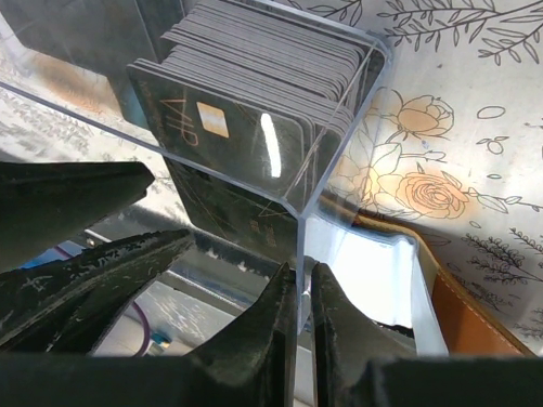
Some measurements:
Q: Where along the depth axis is the spot at (165, 258), counting from the camera?
Options: 7.9cm | 4.2cm | 15.1cm | 2.2cm
A: 15.1cm
Q: Where along the depth axis is the spot at (263, 123), counting from the camera?
Options: 43.7cm | 82.4cm | 23.1cm | 12.2cm
A: 12.2cm
Q: Where along the depth axis is the spot at (26, 309), counting from the camera?
Options: 11.0cm | 40.6cm | 26.3cm | 17.0cm
A: 11.0cm
Q: Where along the depth axis is the spot at (160, 310), counting from the camera?
Options: 125.6cm | 267.1cm | 59.0cm | 568.4cm
A: 59.0cm
Q: Where along the depth axis is the spot at (77, 310), counting from the camera?
Options: 9.0cm | 13.5cm | 20.2cm
A: 13.5cm
Q: Where along the depth axis is the spot at (391, 251), counting from the camera?
Options: 20.4cm | 7.9cm | 12.7cm | 4.9cm
A: 20.4cm
Q: Quick one: depth of the spot at (431, 163)?
Options: 28.1cm | 16.1cm
A: 16.1cm
